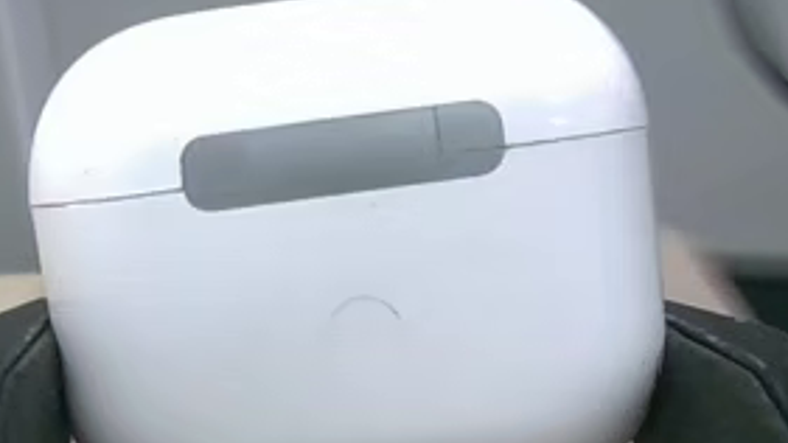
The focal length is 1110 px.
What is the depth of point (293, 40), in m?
0.087
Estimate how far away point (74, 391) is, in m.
0.093
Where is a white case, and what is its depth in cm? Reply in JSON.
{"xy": [382, 304], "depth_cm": 8.7}
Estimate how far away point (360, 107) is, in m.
0.085
